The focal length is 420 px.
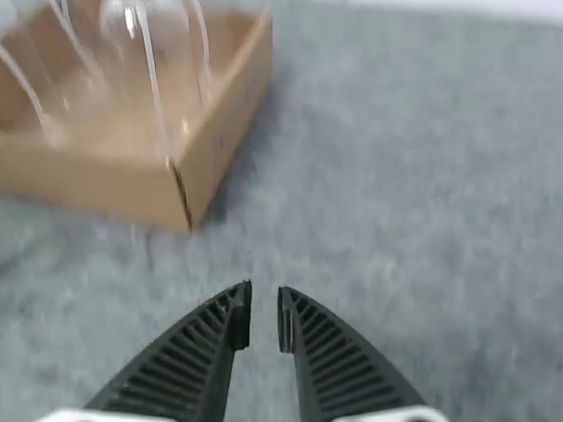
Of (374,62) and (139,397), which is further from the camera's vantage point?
(374,62)

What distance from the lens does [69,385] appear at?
0.184m

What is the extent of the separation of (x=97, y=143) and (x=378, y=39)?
0.244 m

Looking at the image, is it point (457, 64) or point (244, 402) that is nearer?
point (244, 402)

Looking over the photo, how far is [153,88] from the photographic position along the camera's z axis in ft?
1.050

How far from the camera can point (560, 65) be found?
1.111ft

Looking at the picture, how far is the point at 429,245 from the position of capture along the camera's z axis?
0.226m

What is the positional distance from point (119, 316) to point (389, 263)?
13.6 cm

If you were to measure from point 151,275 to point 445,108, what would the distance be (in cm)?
23.4

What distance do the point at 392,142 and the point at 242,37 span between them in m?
0.135

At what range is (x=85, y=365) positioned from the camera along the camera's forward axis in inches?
7.44

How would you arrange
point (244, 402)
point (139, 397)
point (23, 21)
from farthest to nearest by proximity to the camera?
point (23, 21) → point (244, 402) → point (139, 397)

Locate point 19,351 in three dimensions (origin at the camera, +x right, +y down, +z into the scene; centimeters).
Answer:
(-11.9, 6.4, 19.4)

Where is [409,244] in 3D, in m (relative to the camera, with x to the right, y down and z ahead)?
(0.070, 0.018, 0.226)

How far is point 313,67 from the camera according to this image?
0.336m

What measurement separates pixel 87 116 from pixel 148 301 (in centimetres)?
16.2

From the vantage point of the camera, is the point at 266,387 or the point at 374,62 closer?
the point at 266,387

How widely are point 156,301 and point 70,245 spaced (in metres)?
0.062

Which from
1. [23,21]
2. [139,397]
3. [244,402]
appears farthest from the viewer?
[23,21]

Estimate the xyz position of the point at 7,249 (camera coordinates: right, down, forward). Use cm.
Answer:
(-14.6, 2.0, 22.9)

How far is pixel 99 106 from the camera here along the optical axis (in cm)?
30.6

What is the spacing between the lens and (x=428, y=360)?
7.47 inches

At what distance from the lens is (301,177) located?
0.258m
